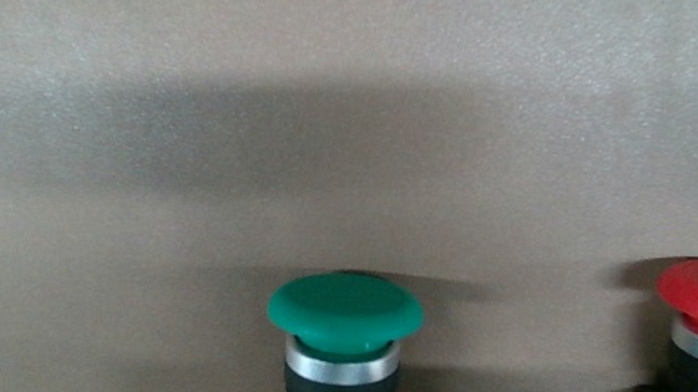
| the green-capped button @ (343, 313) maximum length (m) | 0.038 |
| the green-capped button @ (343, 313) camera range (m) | 0.139 |
